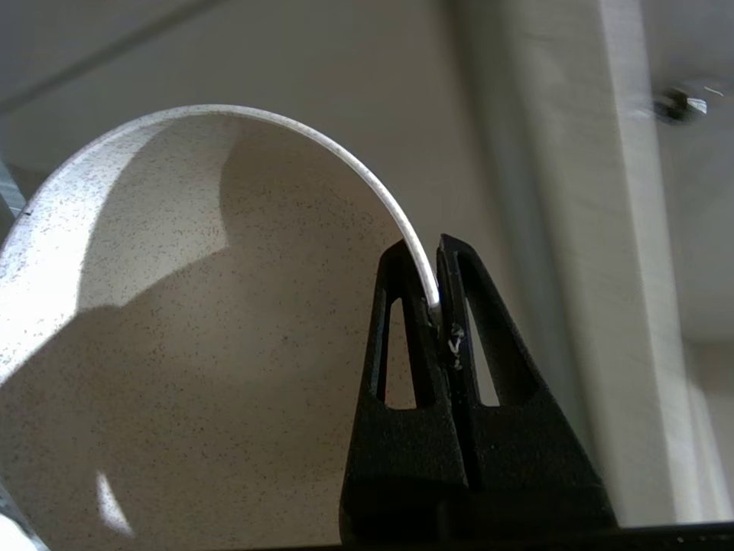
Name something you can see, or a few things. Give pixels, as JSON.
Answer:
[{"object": "cream-white bowl", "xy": [165, 344]}]

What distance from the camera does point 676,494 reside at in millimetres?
277

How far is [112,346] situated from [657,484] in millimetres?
295

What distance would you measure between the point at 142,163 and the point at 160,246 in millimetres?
30

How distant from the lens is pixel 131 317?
175mm

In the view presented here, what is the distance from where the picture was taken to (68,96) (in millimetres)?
362

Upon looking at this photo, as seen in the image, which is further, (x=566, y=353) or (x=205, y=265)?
(x=566, y=353)

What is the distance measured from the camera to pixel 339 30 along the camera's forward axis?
0.257 metres

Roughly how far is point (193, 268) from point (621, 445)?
0.252 metres

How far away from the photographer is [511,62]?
21.7 centimetres

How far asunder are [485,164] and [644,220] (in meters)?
0.083

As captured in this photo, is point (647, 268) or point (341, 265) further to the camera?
point (647, 268)

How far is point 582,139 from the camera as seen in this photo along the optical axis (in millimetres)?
215

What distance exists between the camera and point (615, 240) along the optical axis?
0.229 m

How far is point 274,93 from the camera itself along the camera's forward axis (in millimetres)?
291

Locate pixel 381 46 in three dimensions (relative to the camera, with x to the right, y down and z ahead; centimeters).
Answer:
(0.7, -11.6, 25.1)

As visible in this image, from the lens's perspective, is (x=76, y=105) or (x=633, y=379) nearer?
(x=633, y=379)

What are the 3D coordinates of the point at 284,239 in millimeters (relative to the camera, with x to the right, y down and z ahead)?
(-28, -12, 168)
